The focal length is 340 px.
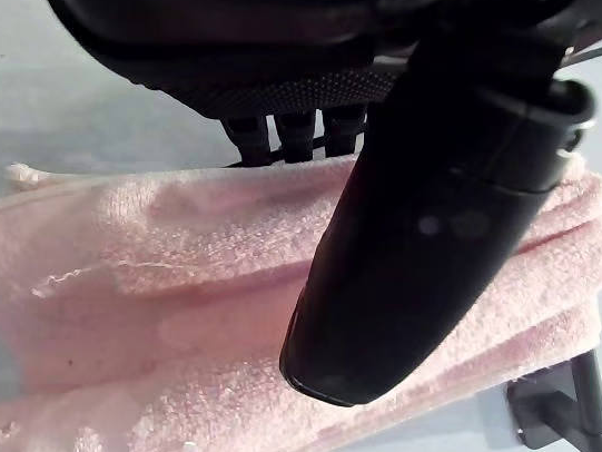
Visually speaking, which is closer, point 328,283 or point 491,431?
point 328,283

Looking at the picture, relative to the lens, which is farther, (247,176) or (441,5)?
(247,176)

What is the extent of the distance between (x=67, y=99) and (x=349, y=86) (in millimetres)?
238

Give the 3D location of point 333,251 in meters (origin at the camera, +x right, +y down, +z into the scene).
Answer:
(0.006, 0.005, 0.060)

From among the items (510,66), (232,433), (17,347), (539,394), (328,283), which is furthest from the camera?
(539,394)

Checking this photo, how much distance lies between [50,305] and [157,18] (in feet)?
0.487

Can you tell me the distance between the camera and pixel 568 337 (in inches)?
6.07

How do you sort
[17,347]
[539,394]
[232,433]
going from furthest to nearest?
[539,394] > [17,347] > [232,433]

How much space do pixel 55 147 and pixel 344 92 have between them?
236 mm

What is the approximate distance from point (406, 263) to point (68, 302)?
15.0cm

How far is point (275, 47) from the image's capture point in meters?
0.050

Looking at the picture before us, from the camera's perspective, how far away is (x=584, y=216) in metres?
0.149

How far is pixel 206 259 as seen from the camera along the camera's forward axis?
0.434 ft

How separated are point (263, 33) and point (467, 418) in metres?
0.310

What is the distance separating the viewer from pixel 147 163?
0.761 ft

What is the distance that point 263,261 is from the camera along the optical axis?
13.3cm

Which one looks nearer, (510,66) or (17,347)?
(510,66)

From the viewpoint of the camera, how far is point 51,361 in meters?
0.151

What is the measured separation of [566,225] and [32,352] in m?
0.245

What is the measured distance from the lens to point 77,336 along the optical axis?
0.149 metres

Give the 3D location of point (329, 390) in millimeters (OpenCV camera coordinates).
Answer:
(7, 37, 76)

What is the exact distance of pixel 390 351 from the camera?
0.064 m

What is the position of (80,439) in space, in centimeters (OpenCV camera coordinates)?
(-8.2, 7.9, 13.0)
